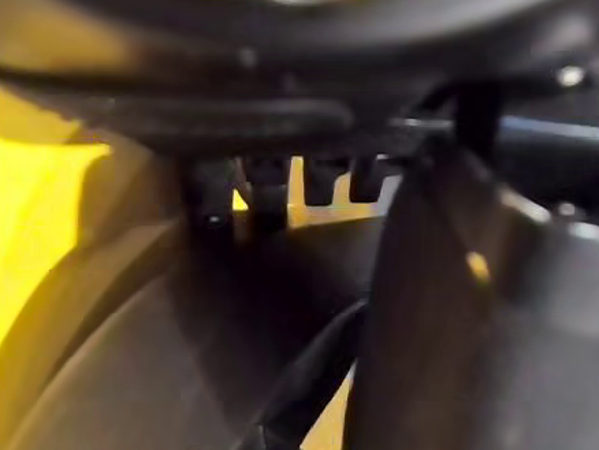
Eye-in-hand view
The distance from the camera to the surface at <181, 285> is 9.7 centimetres.
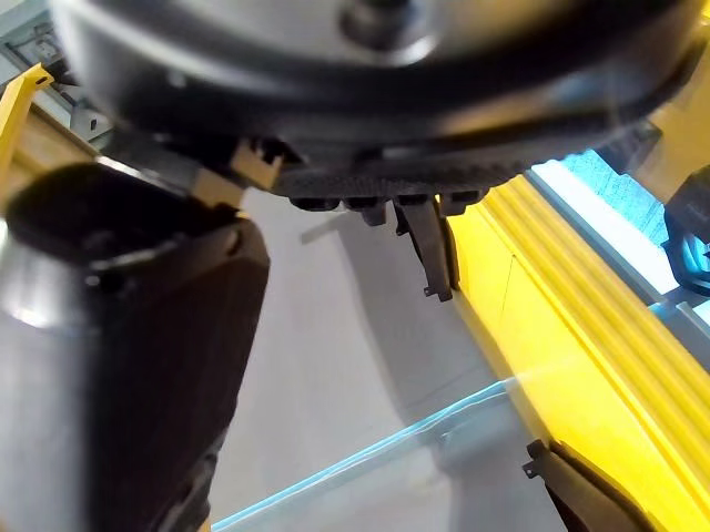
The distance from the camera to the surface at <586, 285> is 21.7 centimetres.
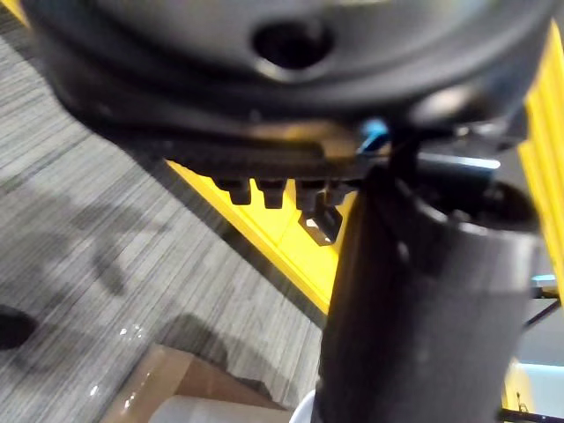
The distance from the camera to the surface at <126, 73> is 4.3 centimetres.
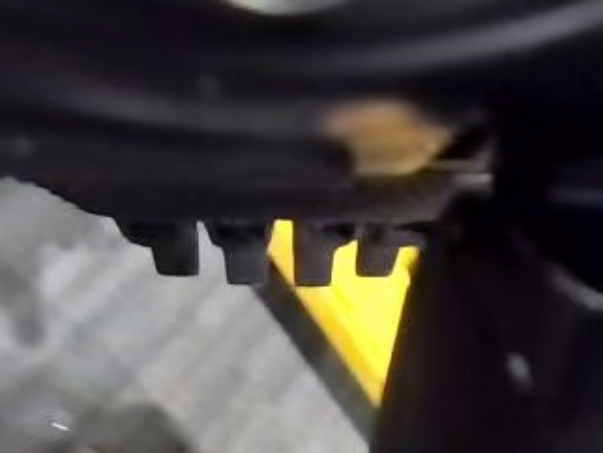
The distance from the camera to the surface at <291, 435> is 85.4 centimetres.
